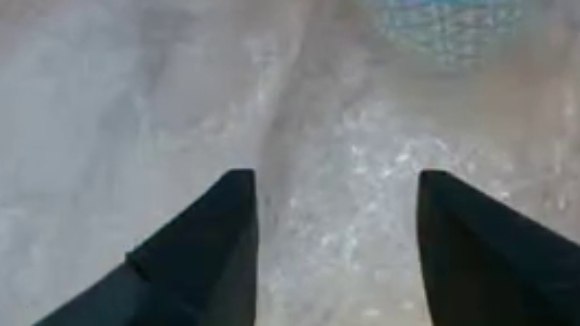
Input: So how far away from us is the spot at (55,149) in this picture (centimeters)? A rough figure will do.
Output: Around 39 cm.
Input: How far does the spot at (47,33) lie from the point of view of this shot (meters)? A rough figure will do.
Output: Around 0.41 m.
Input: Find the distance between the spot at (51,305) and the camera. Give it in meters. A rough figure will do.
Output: Around 0.36 m.
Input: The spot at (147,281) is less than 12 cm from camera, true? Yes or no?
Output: Yes.
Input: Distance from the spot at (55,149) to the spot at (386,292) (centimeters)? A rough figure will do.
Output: Around 19 cm.
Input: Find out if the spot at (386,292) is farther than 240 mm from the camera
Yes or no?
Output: Yes.
